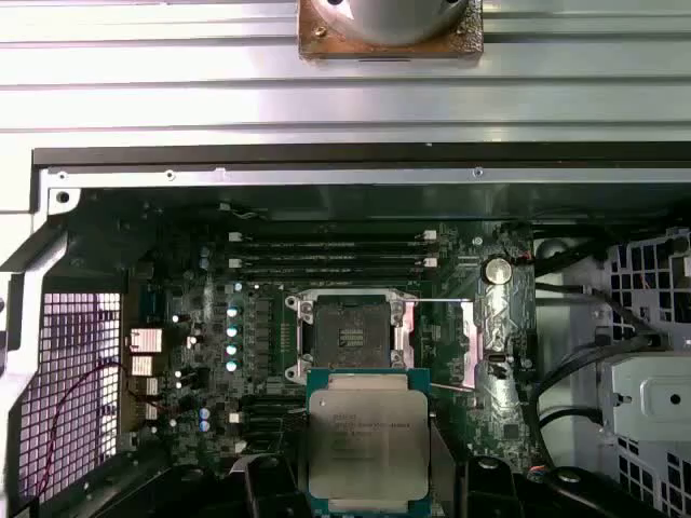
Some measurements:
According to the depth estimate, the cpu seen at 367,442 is 152 mm from the camera.
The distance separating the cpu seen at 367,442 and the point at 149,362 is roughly 216 mm.
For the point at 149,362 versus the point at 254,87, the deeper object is the point at 254,87.
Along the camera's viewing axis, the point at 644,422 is 245 mm out.
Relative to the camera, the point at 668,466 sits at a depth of 276 mm.
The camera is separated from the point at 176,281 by 339 mm.
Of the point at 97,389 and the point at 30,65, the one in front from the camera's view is the point at 97,389.
